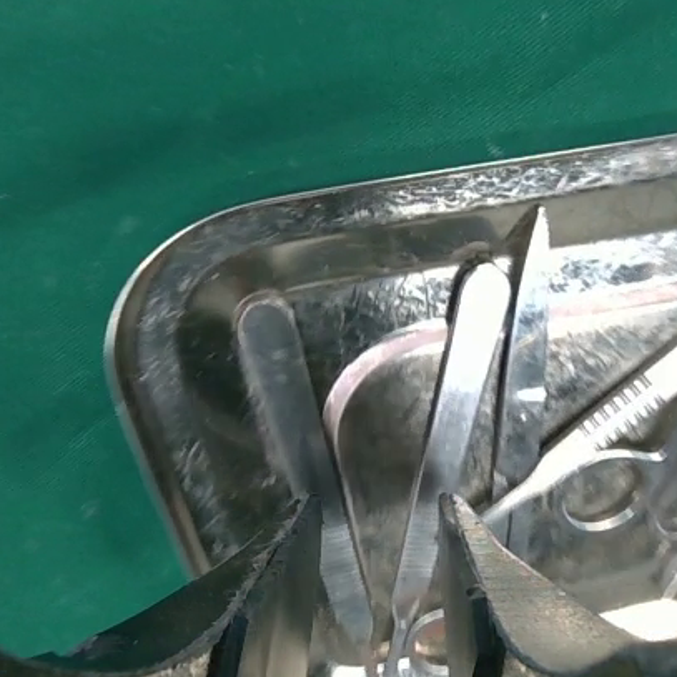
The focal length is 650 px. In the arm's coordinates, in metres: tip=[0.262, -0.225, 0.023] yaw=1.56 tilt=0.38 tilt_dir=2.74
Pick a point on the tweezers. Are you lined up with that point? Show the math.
Tweezers: pixel (429, 474)
Going straight down, the gripper lands at: (376, 480)
Error right in the image ≈ 0.013 m
Error up in the image ≈ 0.000 m
Image right, in the arm's axes = (cos(yaw), sin(yaw)) = (cos(1.56), sin(1.56)) = (0.011, 1.000)
Image up, in the arm's axes = (-sin(yaw), cos(yaw)) = (-1.000, 0.011)
Move = error right × image right + error up × image up = 0.013 × (0.011, 1.000) + 0.000 × (-1.000, 0.011) = (0.000, 0.013) m
New position = tip + move = (0.262, -0.225) + (0.000, 0.013) = (0.262, -0.212) m
Distance to move = √(0.000² + 0.013²) = 0.013 m
Lined up (within 0.02 m)? 0.013 < 0.02, so yes
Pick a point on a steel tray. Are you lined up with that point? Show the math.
Steel tray: pixel (140, 366)
Going straight down, the gripper lands at: (376, 480)
Error right in the image ≈ -0.048 m
Error up in the image ≈ 0.033 m
Image right, in the arm's axes = (cos(yaw), sin(yaw)) = (cos(1.56), sin(1.56)) = (0.011, 1.000)
Image up, in the arm's axes = (-sin(yaw), cos(yaw)) = (-1.000, 0.011)
Move = error right × image right + error up × image up = -0.048 × (0.011, 1.000) + 0.033 × (-1.000, 0.011) = (-0.034, -0.048) m
New position = tip + move = (0.262, -0.225) + (-0.034, -0.048) = (0.228, -0.273) m
Distance to move = √((-0.034)² + (-0.048)²) = 0.059 m
Lined up (within 0.02 m)? 0.059 ≥ 0.02, so no
